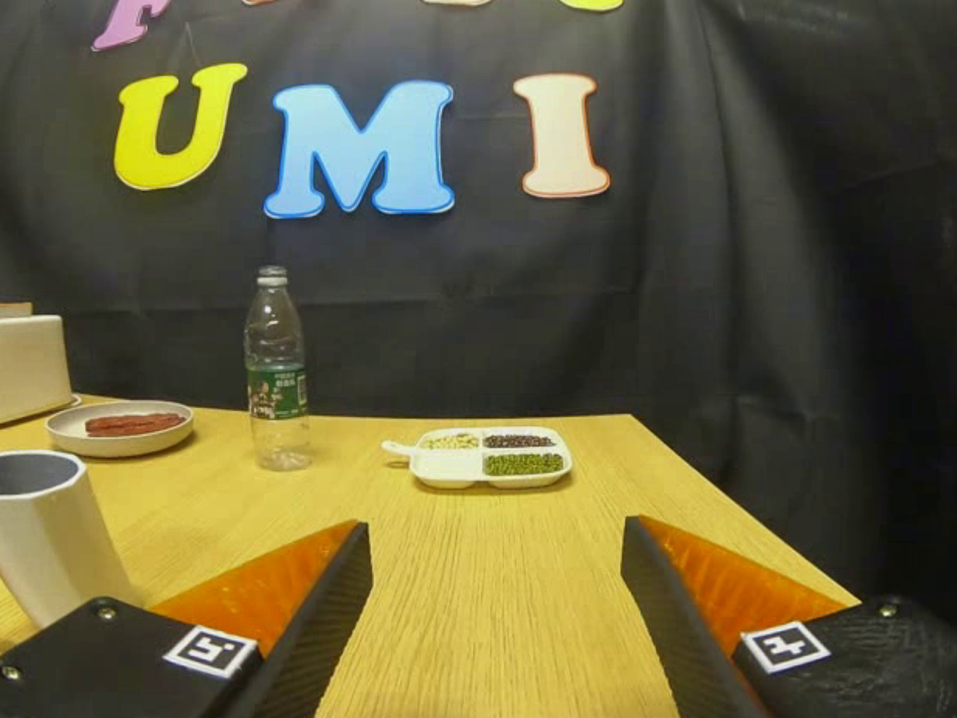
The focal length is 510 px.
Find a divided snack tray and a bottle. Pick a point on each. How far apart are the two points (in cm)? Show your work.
Divided snack tray: at (452, 467), depth: about 44.3 cm
Bottle: at (273, 335), depth: about 47.1 cm
Gap across the image: about 22.7 cm
Depth gap = 47.1 - 44.3 = 2.8 cm
Total distance = sqrt(gap across the image^2 + depth gap^2) = sqrt(22.7^2 + 2.8^2) = 22.9 cm
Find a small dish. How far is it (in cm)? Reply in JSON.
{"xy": [73, 433], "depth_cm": 44.3}
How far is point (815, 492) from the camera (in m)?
0.629
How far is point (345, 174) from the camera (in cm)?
83.8
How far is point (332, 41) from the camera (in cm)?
82.7
